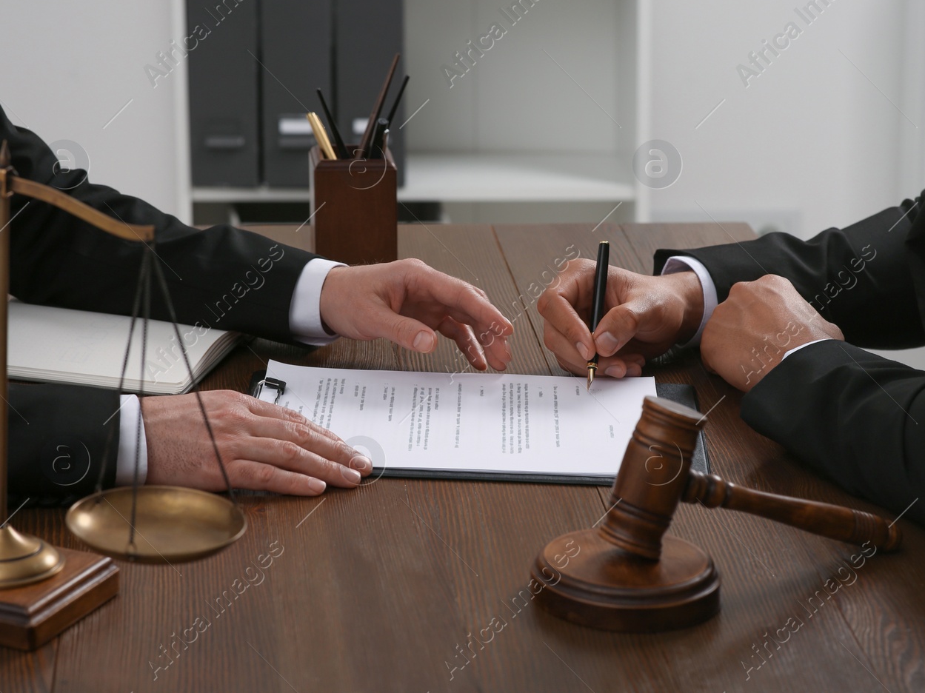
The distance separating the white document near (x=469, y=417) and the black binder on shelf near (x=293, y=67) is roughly 3.8 feet.
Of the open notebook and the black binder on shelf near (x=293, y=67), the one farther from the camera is the black binder on shelf.
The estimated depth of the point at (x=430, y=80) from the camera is 8.3 feet.
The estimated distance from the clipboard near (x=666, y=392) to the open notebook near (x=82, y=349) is 1.5 feet.
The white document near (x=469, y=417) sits 3.8 feet from the camera.
